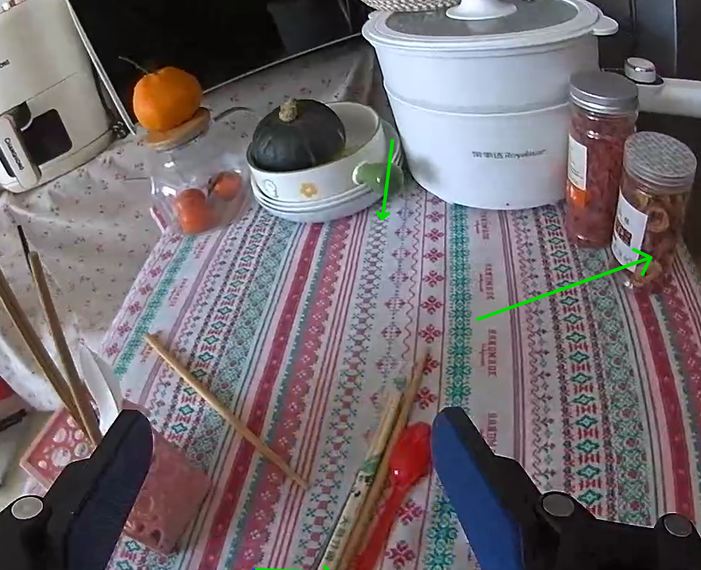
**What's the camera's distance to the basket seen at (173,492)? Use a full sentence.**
The basket seen at (173,492) lies at roughly 26.1 centimeters from the camera.

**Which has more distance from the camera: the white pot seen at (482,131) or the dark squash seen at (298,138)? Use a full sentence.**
Between the dark squash seen at (298,138) and the white pot seen at (482,131), the greater distance from the camera belongs to the dark squash.

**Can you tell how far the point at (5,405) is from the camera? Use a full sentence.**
The depth of the point at (5,405) is 82.3 centimeters.

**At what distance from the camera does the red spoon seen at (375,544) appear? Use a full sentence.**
From where the picture was taken, the red spoon seen at (375,544) is about 24.6 centimeters away.

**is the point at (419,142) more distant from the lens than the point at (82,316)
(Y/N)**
N

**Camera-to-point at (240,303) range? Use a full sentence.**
The estimated depth of the point at (240,303) from the camera is 42.4 centimeters.

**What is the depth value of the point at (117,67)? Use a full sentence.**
The distance between the camera and the point at (117,67) comes out to 48.9 centimeters.

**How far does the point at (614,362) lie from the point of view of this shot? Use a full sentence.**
The distance between the camera and the point at (614,362) comes out to 29.3 centimeters.

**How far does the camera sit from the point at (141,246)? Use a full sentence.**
The z-distance from the camera to the point at (141,246) is 70.6 centimeters.

